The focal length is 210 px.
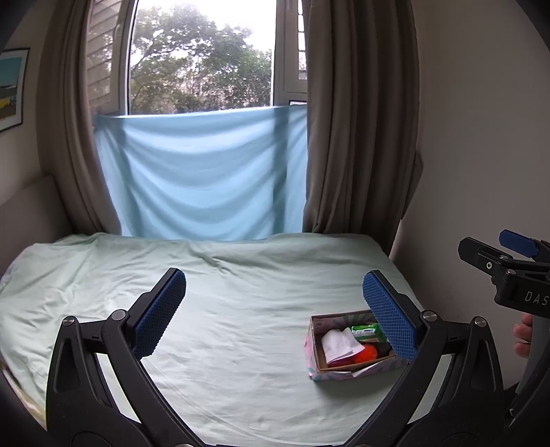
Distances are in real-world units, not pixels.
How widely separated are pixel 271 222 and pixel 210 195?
35.8cm

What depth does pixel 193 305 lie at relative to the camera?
0.653 metres

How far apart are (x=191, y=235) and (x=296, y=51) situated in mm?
1155

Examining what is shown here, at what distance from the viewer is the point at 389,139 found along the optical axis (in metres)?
0.785

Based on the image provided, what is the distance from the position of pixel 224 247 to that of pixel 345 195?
0.590 m

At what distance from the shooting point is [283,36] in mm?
789

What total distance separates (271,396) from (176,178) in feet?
3.357

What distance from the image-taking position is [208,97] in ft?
3.087

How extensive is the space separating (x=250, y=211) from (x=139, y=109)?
0.894 metres

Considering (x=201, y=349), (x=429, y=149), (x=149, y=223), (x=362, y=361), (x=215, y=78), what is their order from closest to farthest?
(x=362, y=361)
(x=201, y=349)
(x=429, y=149)
(x=215, y=78)
(x=149, y=223)

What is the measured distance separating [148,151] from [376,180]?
3.798ft

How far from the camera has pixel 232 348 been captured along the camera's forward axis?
51.7cm

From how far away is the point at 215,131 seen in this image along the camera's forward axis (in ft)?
3.065

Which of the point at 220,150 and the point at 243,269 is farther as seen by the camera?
the point at 220,150

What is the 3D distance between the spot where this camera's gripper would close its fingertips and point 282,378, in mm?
499

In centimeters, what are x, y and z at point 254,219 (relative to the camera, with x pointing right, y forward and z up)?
(-9.0, 112.9, -1.5)

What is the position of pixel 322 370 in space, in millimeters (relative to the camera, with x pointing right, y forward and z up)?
(119, 384, -362)

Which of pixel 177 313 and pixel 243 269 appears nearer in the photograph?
pixel 177 313

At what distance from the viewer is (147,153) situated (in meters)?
0.930

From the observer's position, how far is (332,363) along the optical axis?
0.429 metres

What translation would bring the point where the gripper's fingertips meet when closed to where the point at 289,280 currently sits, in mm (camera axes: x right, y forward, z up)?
(70, 658, -215)

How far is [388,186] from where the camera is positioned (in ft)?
2.910

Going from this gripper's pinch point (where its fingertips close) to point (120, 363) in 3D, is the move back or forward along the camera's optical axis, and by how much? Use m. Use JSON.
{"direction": "back", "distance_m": 0.088}

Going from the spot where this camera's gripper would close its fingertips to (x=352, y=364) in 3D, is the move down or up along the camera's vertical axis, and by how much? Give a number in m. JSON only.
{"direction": "down", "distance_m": 0.315}

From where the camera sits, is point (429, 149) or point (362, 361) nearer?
point (362, 361)

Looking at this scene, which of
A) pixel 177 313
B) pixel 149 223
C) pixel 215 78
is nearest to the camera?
pixel 177 313

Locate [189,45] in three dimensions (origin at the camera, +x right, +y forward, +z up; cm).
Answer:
(-45.2, 80.2, 94.2)
